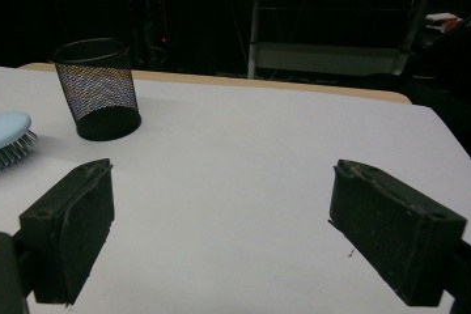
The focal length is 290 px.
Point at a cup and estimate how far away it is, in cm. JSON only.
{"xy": [90, 60], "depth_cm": 28.4}
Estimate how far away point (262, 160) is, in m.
0.298
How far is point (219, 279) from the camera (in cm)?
19.2
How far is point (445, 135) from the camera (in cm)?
32.6
